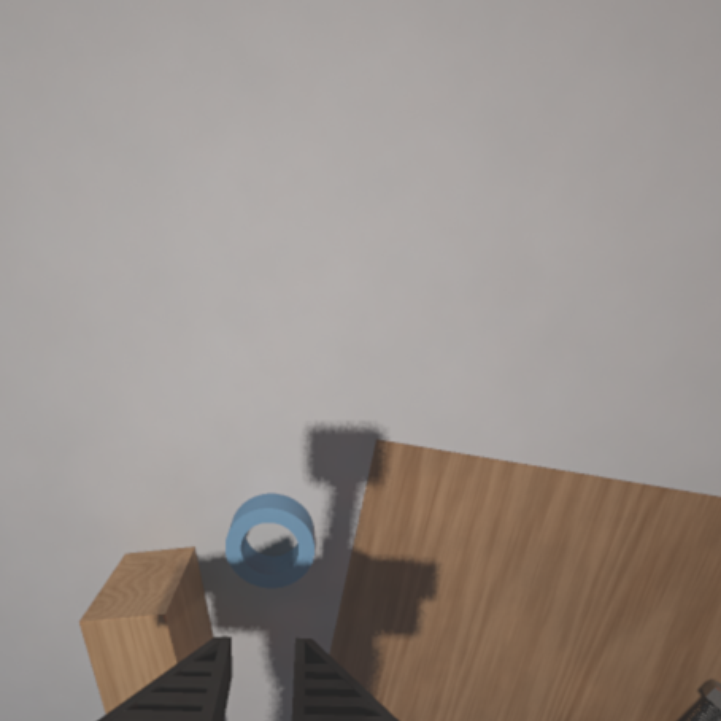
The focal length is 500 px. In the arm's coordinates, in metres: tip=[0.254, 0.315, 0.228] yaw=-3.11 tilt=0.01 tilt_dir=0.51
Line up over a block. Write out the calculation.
Block: at (145, 621)
Spot straight below the gripper: (293, 435)
Gap right in the picture ≈ -0.068 m
Gap up in the picture ≈ -0.074 m
Picture right, in the arm's axes = (cos(yaw), sin(yaw)) = (cos(-3.11), sin(-3.11)) = (-1.000, -0.032)
Picture up, in the arm's axes = (-sin(yaw), cos(yaw)) = (0.032, -1.000)
Move = gap right · picture right + gap up · picture up = -0.068 · (-1.000, -0.032) + (-0.074) · (0.032, -1.000) = (0.066, 0.076) m
New position = tip + move = (0.254, 0.315) + (0.066, 0.076) = (0.320, 0.391) m
Length of the move = √(0.066² + 0.076²) = 0.101 m
Lined up already (within 0.02 m)? 0.101 ≥ 0.02, so no
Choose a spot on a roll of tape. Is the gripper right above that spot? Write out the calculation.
Roll of tape: at (264, 564)
Spot straight below the gripper: (293, 435)
Gap right in the picture ≈ -0.016 m
Gap up in the picture ≈ -0.076 m
Picture right, in the arm's axes = (cos(yaw), sin(yaw)) = (cos(-3.11), sin(-3.11)) = (-1.000, -0.032)
Picture up, in the arm's axes = (-sin(yaw), cos(yaw)) = (0.032, -1.000)
Move = gap right · picture right + gap up · picture up = -0.016 · (-1.000, -0.032) + (-0.076) · (0.032, -1.000) = (0.014, 0.077) m
New position = tip + move = (0.254, 0.315) + (0.014, 0.077) = (0.268, 0.392) m
Length of the move = √(0.014² + 0.077²) = 0.078 m
Lined up (within 0.02 m)? 0.078 ≥ 0.02, so no
